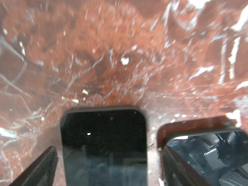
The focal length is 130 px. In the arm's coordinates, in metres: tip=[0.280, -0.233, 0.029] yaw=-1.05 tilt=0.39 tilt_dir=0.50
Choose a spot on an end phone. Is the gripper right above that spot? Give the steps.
End phone: pixel (104, 145)
Spot straight below the gripper: (108, 144)
Error right in the picture ≈ -0.004 m
Error up in the picture ≈ -0.001 m
Picture right, in the arm's axes = (cos(yaw), sin(yaw)) = (cos(-1.05), sin(-1.05)) = (0.498, -0.867)
Picture up, in the arm's axes = (-sin(yaw), cos(yaw)) = (0.867, 0.498)
Move = error right · picture right + error up · picture up = -0.004 · (0.498, -0.867) + (-0.001) · (0.867, 0.498) = (-0.003, 0.003) m
Target = tip + move = (0.280, -0.233) + (-0.003, 0.003) = (0.277, -0.230) m
Distance to move = √((-0.003)² + 0.003²) = 0.004 m
Lined up (within 0.02 m)? 0.004 < 0.02, so yes
